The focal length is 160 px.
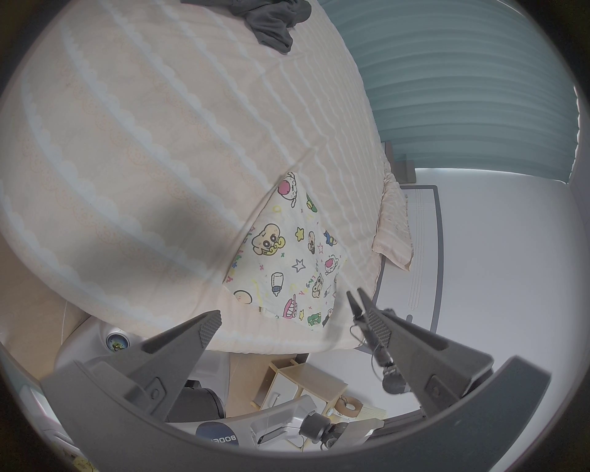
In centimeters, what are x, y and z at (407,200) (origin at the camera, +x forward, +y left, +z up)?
(124.4, -102.1, 32.4)

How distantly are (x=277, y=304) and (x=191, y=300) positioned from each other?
0.122m

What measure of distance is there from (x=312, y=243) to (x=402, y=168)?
68.12 inches

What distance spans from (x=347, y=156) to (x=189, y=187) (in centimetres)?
49.2

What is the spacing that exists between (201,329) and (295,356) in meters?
1.358

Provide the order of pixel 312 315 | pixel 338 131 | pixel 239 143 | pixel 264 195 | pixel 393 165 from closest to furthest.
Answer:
pixel 239 143, pixel 264 195, pixel 312 315, pixel 338 131, pixel 393 165

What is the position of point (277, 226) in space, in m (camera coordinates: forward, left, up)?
(0.223, 0.023, 0.013)

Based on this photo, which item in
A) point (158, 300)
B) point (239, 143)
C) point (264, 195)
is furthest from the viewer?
point (264, 195)

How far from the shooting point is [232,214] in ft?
0.652

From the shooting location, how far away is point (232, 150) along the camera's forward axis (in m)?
0.189

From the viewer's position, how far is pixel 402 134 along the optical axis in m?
1.195

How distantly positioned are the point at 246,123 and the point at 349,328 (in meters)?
0.818

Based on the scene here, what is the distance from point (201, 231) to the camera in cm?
16.8

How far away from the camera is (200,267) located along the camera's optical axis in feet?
0.552

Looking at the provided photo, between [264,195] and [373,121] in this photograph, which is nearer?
[264,195]

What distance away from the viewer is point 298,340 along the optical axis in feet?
1.112

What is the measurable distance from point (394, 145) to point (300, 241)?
5.942ft

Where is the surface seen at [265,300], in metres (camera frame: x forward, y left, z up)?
(0.211, 0.041, -0.090)

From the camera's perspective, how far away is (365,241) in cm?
68.7

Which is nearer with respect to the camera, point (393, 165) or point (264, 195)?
point (264, 195)

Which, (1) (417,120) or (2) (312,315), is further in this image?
(1) (417,120)

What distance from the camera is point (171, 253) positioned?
143mm

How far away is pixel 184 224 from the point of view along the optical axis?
0.153 meters
